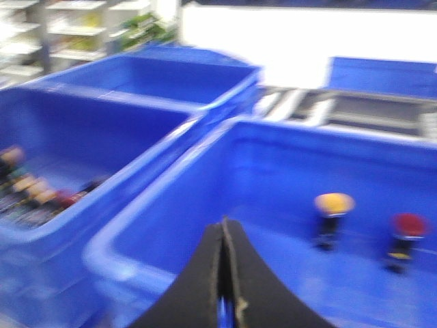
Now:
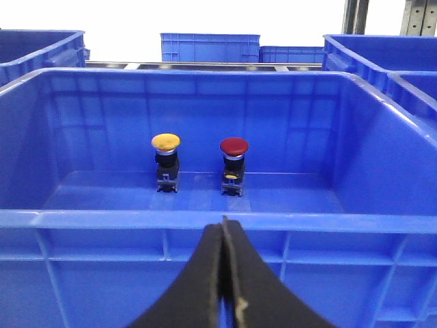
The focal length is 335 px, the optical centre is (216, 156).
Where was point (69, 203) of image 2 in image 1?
hidden
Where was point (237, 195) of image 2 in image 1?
[400, 274]
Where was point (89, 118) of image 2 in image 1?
[263, 163]
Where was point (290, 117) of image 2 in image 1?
out of view
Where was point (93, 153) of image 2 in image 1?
[259, 192]
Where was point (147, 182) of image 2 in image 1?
[303, 233]
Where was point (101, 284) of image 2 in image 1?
out of view
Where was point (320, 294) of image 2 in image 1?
out of view
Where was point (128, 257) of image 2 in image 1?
out of view
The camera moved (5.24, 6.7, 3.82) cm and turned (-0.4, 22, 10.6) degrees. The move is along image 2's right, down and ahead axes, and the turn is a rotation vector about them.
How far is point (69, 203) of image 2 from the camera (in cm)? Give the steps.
In image 1: hidden, so can't triangulate
Depth ≈ 45.7 cm
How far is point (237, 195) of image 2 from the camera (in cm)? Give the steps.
In image 1: (400, 274)
Lens distortion: small
Corrected for the turn = (400, 274) rotated by (0.4, -22, -10.6) degrees = (271, 236)
Parallax in y = 236 - 195 = 41 px
Pixels from centre = 236 - 156 = 80 px
Depth = (focal length × move down - pixels from centre × move ahead) / parallax = (335 × 6.7 - 80 × 3.82) / 41 = (2244.5 - 305.6) / 41 = 1938.9 / 41 = 47.3 cm
